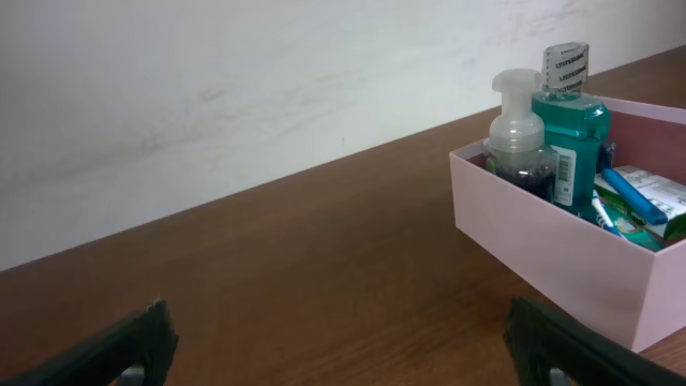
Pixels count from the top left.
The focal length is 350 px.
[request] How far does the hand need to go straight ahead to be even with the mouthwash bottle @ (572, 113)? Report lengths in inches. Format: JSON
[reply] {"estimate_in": 8.2}
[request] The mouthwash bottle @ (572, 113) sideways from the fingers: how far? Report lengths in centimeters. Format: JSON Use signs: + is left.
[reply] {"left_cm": -18.4}
